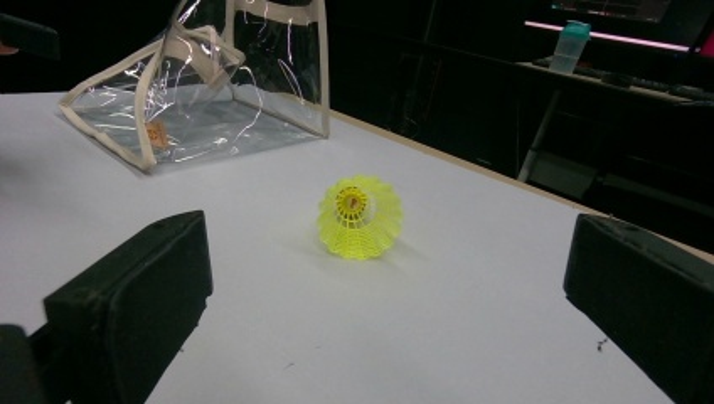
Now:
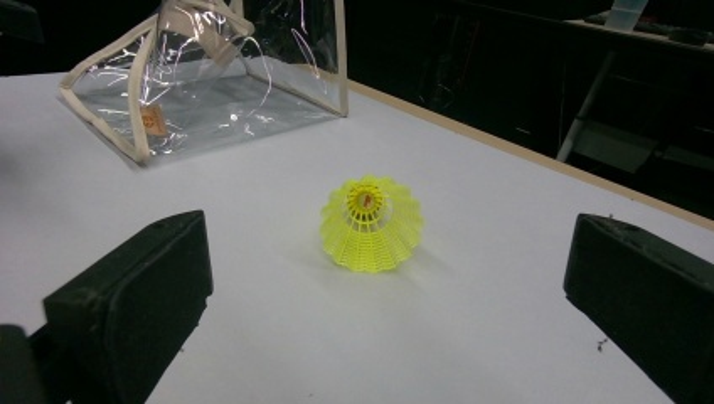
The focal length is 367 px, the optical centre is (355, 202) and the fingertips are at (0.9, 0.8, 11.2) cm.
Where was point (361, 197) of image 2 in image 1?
[348, 200]
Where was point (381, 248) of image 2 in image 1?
[367, 240]
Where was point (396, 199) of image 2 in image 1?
[379, 198]
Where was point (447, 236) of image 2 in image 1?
[423, 233]
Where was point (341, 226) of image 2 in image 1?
[332, 222]
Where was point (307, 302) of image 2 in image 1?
[307, 281]
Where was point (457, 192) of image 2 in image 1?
[430, 200]
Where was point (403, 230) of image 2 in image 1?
[385, 224]
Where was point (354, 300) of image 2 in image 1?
[347, 280]
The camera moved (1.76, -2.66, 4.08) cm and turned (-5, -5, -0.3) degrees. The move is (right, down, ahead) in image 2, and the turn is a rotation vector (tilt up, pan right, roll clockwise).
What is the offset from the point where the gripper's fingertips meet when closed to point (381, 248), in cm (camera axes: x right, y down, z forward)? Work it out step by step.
Match in image 1: (367, 240)
Lens distortion: small
With the camera's turn undone = (367, 240) rotated by (5, 5, 0.3) degrees = (399, 208)
Shift in y = 208 − 248 = -40 px
Pixels from centre = 208 − 202 = 6 px
Depth = (focal length × move down − pixels from centre × move ahead) ÷ shift = (367 × (-2.66) − 6 × 4.08) ÷ (-40) = (-976.22 − 24.48) ÷ (-40) = -1000.7 ÷ (-40) = 25.0 cm
Right of the camera = (x − centre x) × depth ÷ focal length = (381 − 355) × 25.0 ÷ 367 = 1.8 cm
Down from the camera = (y − centre y) × depth ÷ focal length = (248 − 202) × 25.0 ÷ 367 = 3.1 cm
From the fingertips = (right, down, depth) − fingertips = (1.8, 3.1, 25.0) − (0.9, 0.8, 11.2) = (0.9, 2.3, 13.8) cm
Between the fingers? no
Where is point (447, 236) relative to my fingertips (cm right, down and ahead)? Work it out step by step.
Match in image 1: (423, 233)
Lens distortion: small
With the camera's turn undone = (423, 233) rotated by (5, 5, 0.3) degrees = (456, 202)
Shift in y = 202 − 236 = -34 px
Pixels from centre = 202 − 202 = 0 px
Depth = (focal length × move down − pixels from centre × move ahead) ÷ shift = (367 × (-2.66) − 0 × 4.08) ÷ (-34) = (-976.22 − 0) ÷ (-34) = -976.22 ÷ (-34) = 28.7 cm
Right of the camera = (x − centre x) × depth ÷ focal length = (447 − 355) × 28.7 ÷ 367 = 7.2 cm
Down from the camera = (y − centre y) × depth ÷ focal length = (236 − 202) × 28.7 ÷ 367 = 2.7 cm
From the fingertips = (right, down, depth) − fingertips = (7.2, 2.7, 28.7) − (0.9, 0.8, 11.2) = (6.3, 1.9, 17.5) cm
Between the fingers? no
